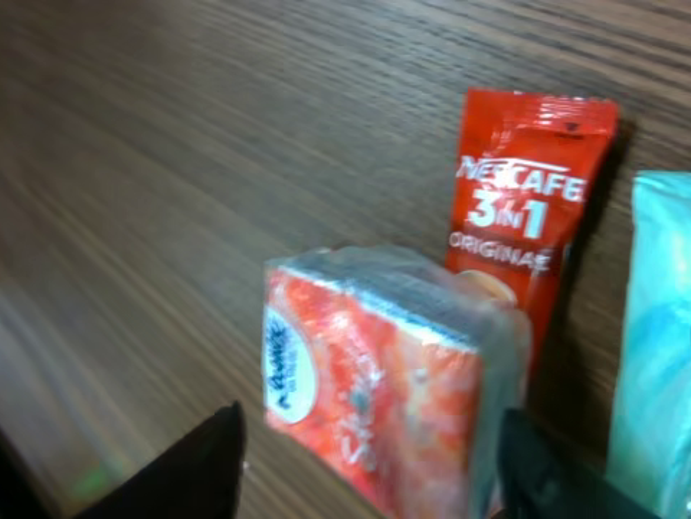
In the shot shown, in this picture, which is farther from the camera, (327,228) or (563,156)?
(327,228)

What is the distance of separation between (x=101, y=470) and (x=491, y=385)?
0.835 ft

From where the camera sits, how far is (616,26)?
0.322ft

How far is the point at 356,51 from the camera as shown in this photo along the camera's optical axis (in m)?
0.14

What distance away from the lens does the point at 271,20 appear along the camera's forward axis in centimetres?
15.1

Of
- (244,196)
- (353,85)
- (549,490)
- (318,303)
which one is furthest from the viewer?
(244,196)

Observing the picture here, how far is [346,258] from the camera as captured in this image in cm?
12.0

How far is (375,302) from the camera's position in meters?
0.10

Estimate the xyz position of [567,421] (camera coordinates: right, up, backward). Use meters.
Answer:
(0.058, -0.042, -0.117)

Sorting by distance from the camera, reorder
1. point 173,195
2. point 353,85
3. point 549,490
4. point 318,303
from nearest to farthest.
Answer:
point 549,490, point 318,303, point 353,85, point 173,195

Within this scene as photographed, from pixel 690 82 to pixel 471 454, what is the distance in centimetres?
8.9

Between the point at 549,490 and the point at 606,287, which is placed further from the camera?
the point at 606,287

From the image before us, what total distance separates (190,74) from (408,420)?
14.6 cm

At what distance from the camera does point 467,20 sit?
0.381 feet

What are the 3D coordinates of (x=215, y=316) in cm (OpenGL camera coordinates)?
(-5.1, -2.3, -18.8)

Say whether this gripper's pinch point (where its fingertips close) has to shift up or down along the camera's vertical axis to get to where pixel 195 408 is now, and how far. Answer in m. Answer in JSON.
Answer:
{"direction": "down", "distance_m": 0.030}

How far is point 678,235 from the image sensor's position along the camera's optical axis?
0.258ft

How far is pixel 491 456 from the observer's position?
96mm

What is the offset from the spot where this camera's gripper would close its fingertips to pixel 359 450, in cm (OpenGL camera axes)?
(-0.2, -1.1, -1.6)

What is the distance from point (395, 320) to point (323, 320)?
0.02 metres

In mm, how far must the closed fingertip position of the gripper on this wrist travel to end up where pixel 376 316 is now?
23

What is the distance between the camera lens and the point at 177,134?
7.25 inches

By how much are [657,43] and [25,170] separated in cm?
28.8

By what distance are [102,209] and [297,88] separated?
12.5 cm

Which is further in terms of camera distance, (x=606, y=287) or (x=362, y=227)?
(x=362, y=227)

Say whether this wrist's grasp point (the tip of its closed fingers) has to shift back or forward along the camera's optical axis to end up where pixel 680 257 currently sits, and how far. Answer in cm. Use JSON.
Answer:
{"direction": "back", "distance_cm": 1.7}

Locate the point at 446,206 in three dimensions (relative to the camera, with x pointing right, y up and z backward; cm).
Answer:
(2.8, 1.4, -12.7)
